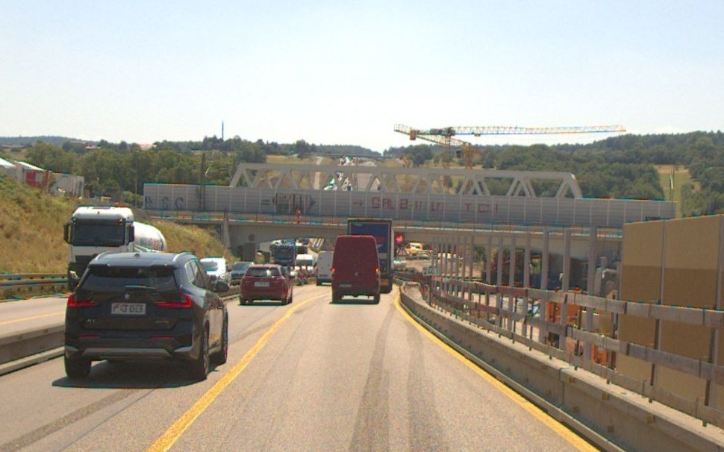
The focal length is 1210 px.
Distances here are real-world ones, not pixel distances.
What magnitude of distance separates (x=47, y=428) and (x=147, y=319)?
331cm

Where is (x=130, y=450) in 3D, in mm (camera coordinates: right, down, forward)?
(-1922, 1775, 9947)

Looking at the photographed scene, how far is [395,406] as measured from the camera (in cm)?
1329

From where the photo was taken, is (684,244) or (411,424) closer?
(411,424)

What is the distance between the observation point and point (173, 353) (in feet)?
48.0

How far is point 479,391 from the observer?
590 inches

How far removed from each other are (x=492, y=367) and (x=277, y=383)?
3.53 m

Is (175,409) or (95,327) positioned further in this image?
(95,327)

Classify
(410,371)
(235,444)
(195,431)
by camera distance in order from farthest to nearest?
(410,371) > (195,431) > (235,444)

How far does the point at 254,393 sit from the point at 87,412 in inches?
106

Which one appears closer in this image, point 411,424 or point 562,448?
point 562,448

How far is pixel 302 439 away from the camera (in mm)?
10647

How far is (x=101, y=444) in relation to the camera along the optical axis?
10.2m

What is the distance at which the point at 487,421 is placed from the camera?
1211 centimetres

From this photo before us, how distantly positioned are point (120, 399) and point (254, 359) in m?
5.88

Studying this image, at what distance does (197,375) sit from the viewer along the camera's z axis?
49.6 feet

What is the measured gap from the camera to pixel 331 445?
33.8 feet

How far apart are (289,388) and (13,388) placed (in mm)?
3376

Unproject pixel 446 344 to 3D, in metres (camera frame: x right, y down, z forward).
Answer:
(1.69, 2.27, 24.14)

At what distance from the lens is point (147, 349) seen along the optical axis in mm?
14453

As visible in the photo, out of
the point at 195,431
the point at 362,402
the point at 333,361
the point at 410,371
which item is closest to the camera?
the point at 195,431

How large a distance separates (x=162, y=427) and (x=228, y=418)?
80 centimetres

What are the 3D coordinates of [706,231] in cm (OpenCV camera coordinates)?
(841, 13, 2945)
